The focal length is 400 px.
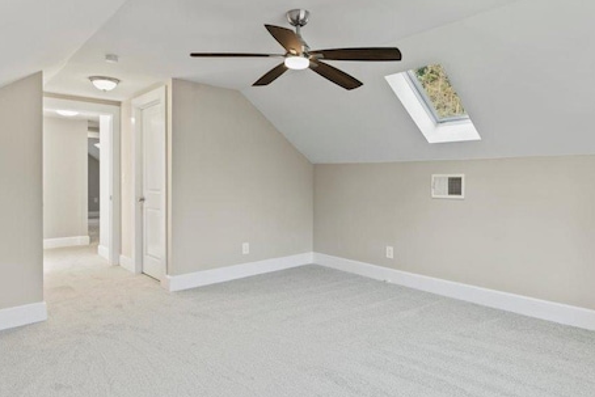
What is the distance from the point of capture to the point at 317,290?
4.30 metres

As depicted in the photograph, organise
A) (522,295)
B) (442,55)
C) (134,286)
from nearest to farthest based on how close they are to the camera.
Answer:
1. (442,55)
2. (522,295)
3. (134,286)

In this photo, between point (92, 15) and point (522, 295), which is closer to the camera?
point (92, 15)

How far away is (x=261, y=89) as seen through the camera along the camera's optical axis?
4472 mm

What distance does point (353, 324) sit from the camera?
10.9 feet

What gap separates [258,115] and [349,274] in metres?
2.27

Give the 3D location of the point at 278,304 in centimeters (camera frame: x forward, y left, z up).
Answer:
(381, 18, -100)

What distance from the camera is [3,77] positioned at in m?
2.79

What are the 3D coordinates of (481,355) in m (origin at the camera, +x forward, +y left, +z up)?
(2.74, -1.24, -1.05)

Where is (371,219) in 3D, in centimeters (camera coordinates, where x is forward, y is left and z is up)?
(483, -89, -25)

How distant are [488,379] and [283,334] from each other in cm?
141

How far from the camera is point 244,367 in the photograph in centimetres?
258

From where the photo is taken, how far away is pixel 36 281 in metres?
3.37

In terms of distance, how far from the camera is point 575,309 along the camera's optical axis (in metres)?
3.26

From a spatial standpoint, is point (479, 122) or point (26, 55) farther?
point (479, 122)

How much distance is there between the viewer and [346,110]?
4180 millimetres

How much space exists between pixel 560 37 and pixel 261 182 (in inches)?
134

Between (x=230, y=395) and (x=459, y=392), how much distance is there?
1280 millimetres

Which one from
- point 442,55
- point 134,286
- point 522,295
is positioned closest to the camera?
point 442,55

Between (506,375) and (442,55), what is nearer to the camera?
(506,375)

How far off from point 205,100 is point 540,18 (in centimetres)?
325

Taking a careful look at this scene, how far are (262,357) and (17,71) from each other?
2.64 metres

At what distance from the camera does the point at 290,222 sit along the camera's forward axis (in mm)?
5354
